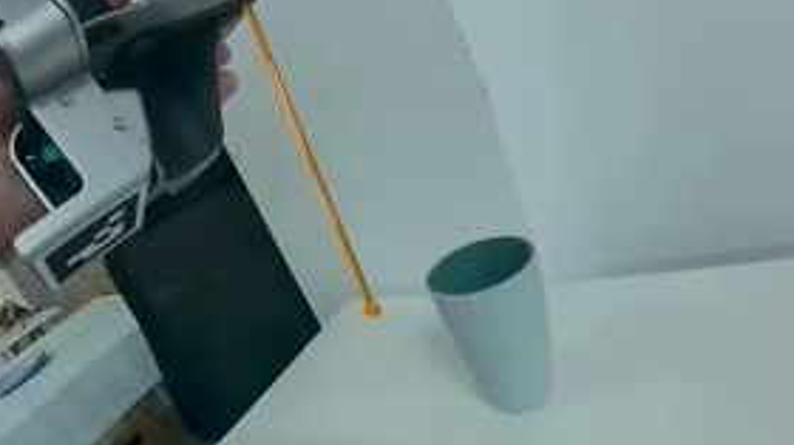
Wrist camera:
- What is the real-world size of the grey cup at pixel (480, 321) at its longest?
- around 0.131 m
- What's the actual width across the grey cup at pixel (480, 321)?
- around 0.065 m
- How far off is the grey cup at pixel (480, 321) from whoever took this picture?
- around 0.272 m
